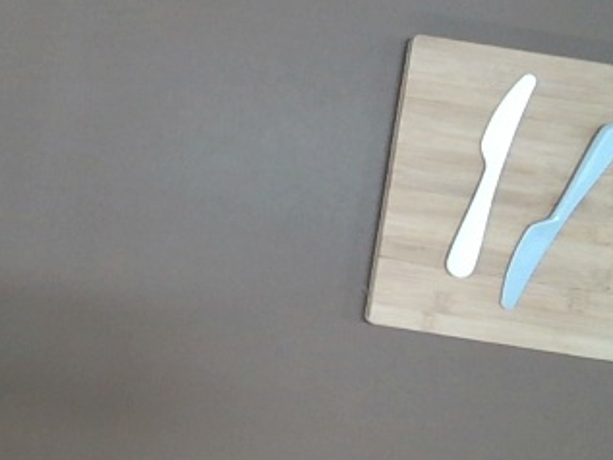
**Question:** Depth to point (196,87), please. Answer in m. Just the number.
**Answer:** 0.61

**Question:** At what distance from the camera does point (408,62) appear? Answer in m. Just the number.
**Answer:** 0.62

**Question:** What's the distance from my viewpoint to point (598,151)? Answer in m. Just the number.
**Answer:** 0.64

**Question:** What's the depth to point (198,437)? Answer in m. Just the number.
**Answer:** 0.62

